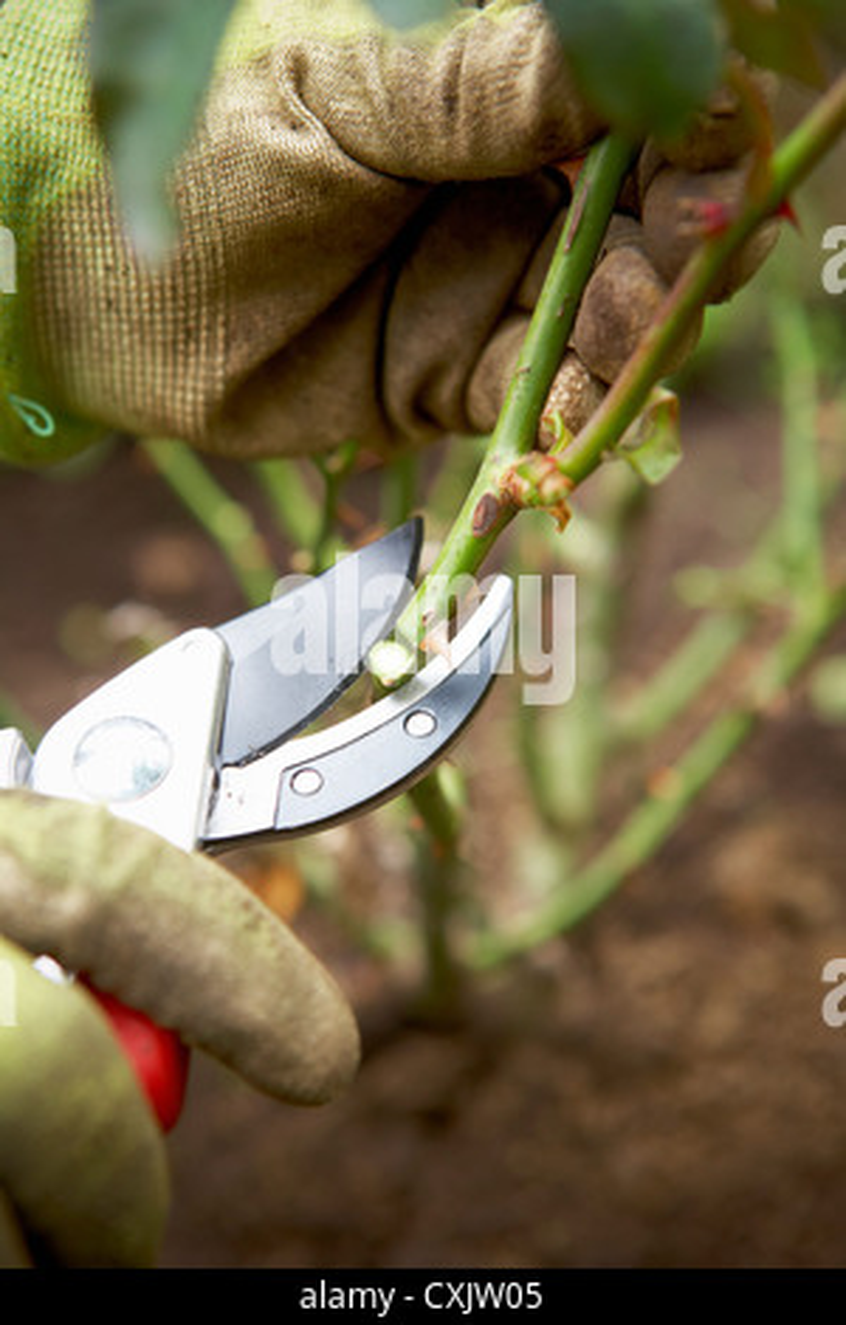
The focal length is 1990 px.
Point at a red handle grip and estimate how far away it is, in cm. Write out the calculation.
Position in the image: (150, 1058)
Opposite edges: (86, 982), (181, 1109)
Size in pixels = √((181 − 86)² + (1109 − 982)²) = 159 px
True size ≈ 2.7 cm
Distance from the camera = focal length × true size ÷ size in pixels = 1990 × 2.7 ÷ 159 = 33.8 cm
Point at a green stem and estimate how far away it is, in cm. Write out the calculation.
Position in the image: (528, 384)
Opposite edges: (415, 644), (624, 142)
Size in pixels = √((624 − 415)² + (644 − 142)²) = 544 px
True size ≈ 9.3 cm
Distance from the camera = focal length × true size ÷ size in pixels = 1990 × 9.3 ÷ 544 = 34.0 cm
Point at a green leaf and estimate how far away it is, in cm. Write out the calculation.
Position in the image: (655, 438)
Opposite edges: (647, 480), (664, 390)
Size in pixels = √((664 − 647)² + (480 − 390)²) = 92 px
True size ≈ 1.6 cm
Distance from the camera = focal length × true size ÷ size in pixels = 1990 × 1.6 ÷ 92 = 34.6 cm
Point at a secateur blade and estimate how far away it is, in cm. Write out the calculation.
Position in the image: (368, 742)
Opposite edges: (210, 849), (509, 632)
Size in pixels = √((509 − 210)² + (849 − 632)²) = 369 px
True size ≈ 6.6 cm
Distance from the camera = focal length × true size ÷ size in pixels = 1990 × 6.6 ÷ 369 = 35.6 cm
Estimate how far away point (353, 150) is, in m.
0.360
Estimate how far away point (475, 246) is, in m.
0.381
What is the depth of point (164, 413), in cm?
39.9
